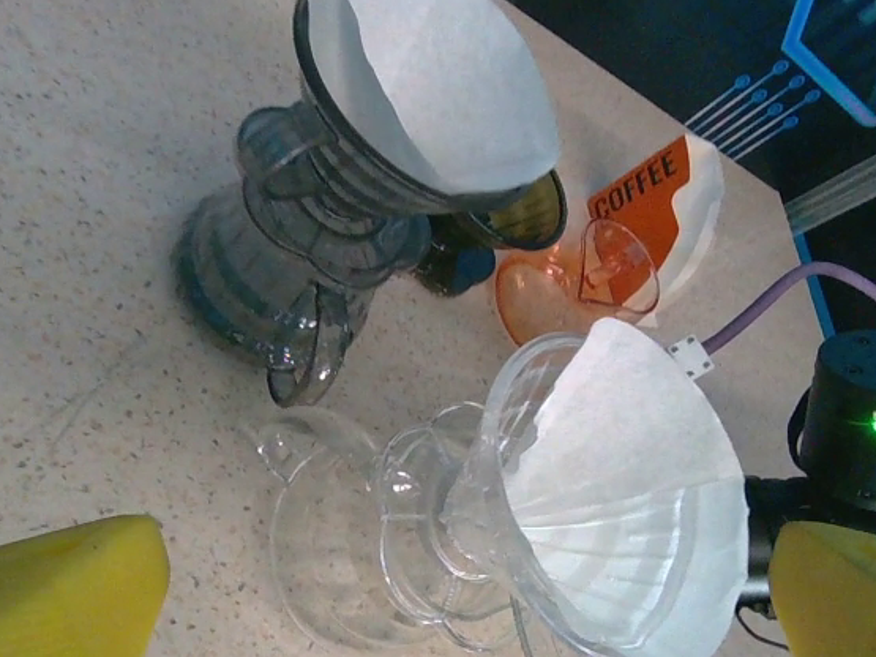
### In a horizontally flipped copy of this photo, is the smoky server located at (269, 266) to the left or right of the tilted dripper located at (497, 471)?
Right.

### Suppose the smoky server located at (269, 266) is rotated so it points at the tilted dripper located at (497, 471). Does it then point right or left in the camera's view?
Right.

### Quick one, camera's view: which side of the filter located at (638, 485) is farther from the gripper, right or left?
Right.

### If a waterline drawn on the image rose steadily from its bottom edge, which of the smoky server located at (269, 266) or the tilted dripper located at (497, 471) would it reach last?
The smoky server.

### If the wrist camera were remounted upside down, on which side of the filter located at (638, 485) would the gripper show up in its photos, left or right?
Right.

